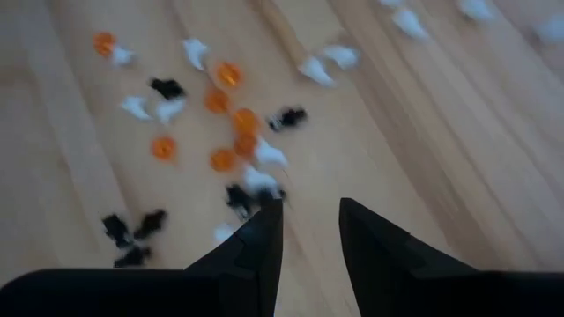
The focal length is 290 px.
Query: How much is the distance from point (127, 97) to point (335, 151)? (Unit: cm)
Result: About 22.5 cm, straight-line.
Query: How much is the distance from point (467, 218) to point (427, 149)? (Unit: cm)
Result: About 6.5 cm, straight-line.
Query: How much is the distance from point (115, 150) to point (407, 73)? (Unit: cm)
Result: About 29.6 cm, straight-line.
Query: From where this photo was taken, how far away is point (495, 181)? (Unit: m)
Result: Its depth is about 0.233 m.
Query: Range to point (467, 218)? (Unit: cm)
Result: Somewhere near 23.3 cm.
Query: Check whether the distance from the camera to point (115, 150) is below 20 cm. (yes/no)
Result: No.
